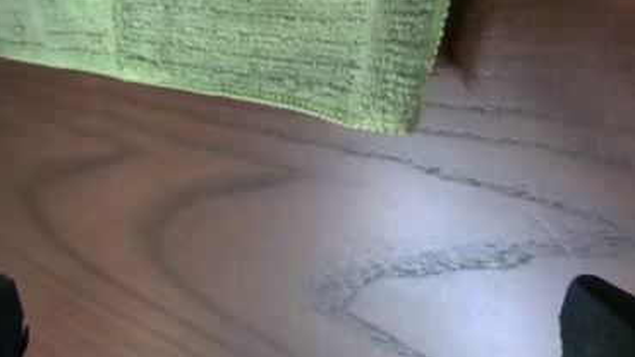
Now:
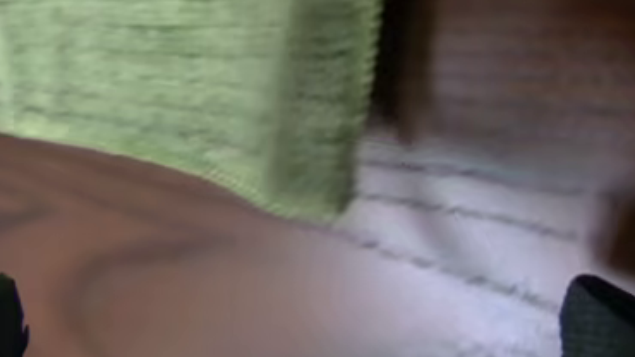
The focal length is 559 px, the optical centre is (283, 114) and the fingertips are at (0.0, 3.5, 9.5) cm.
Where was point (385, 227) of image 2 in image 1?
[446, 155]
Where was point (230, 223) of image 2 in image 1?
[311, 157]
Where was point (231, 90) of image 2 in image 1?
[324, 45]
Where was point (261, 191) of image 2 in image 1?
[347, 115]
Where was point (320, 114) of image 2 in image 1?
[405, 54]
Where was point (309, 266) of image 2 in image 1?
[378, 187]
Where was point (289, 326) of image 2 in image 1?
[355, 238]
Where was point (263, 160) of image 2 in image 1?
[350, 94]
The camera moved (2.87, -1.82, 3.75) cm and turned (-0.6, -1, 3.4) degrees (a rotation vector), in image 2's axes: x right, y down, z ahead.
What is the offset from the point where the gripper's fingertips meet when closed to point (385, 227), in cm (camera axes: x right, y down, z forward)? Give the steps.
Match in image 1: (446, 155)
Lens distortion: small
Without the rotation = (446, 155) rotated by (0.6, 1, -3.4) degrees = (459, 139)
Parallax in y = 139 - 227 = -88 px
Pixels from centre = 139 - 114 = 25 px
Depth = (focal length * move down - pixels from centre * move ahead) / parallax = (559 * (-1.82) - 25 * 3.75) / (-88) = (-1017.38 - 93.75) / (-88) = -1111.13 / (-88) = 12.6 cm
Right of the camera = (x - centre x) * depth / focal length = (385 - 283) * 12.6 / 559 = 2.3 cm
Down from the camera = (y - centre y) * depth / focal length = (227 - 114) * 12.6 / 559 = 2.5 cm
Offset = (right, down, depth) - fingertips = (2.3, 2.5, 12.6) - (0.0, 3.5, 9.5) = (2.3, -1.0, 3.1) cm
If I closed now, would that point be between the fingertips? no
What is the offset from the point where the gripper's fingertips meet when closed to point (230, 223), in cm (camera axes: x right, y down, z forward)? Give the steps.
Match in image 1: (311, 157)
Lens distortion: small
Without the rotation = (311, 157) rotated by (0.6, 1, -3.4) degrees = (323, 149)
Parallax in x = 323 - 230 = 93 px
Pixels from centre = 323 - 283 = 40 px
Depth = (focal length * move right - pixels from centre * move ahead) / parallax = (559 * 2.87 - 40 * 3.75) / 93 = (1604.33 - 150) / 93 = 1454.33 / 93 = 15.6 cm
Right of the camera = (x - centre x) * depth / focal length = (230 - 283) * 15.6 / 559 = -1.5 cm
Down from the camera = (y - centre y) * depth / focal length = (223 - 114) * 15.6 / 559 = 3.0 cm
Offset = (right, down, depth) - fingertips = (-1.5, 3.0, 15.6) - (0.0, 3.5, 9.5) = (-1.5, -0.5, 6.1) cm
If I closed now, would that point be between the fingertips? no
